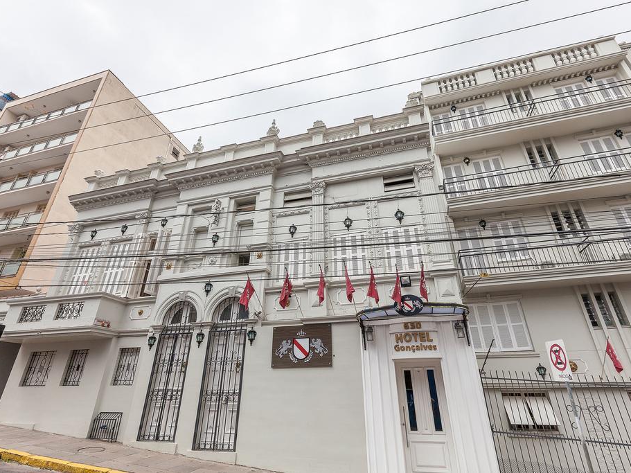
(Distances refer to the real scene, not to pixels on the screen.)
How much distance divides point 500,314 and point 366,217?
5793 millimetres

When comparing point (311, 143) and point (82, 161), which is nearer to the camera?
point (311, 143)

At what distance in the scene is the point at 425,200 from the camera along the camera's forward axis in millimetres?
11436

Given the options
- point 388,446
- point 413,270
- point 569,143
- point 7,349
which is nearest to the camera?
point 388,446

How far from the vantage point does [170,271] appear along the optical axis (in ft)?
44.5

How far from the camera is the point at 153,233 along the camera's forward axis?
49.8ft

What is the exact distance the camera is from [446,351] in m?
8.90

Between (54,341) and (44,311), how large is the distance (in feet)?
4.65

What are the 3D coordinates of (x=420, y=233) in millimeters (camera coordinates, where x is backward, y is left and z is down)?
(-11094, -3790, -125)

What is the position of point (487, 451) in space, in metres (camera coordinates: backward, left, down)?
(-7.67, -4.28, 5.36)

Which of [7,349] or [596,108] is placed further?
[7,349]

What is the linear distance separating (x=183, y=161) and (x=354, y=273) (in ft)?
36.8

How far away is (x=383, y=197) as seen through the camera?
39.5 ft

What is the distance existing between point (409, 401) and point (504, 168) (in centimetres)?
930

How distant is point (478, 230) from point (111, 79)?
26.9 metres

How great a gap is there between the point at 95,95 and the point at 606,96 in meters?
29.2

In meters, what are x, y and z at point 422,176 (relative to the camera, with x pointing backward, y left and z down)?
(-11.89, -4.12, -2.30)

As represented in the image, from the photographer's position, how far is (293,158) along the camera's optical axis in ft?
45.5

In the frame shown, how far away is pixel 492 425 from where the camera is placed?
9.23m

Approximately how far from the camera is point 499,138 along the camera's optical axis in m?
12.9

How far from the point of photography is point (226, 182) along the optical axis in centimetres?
1470

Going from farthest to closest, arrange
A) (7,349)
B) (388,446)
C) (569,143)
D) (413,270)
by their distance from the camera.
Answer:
(7,349), (569,143), (413,270), (388,446)

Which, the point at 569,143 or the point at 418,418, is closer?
the point at 418,418
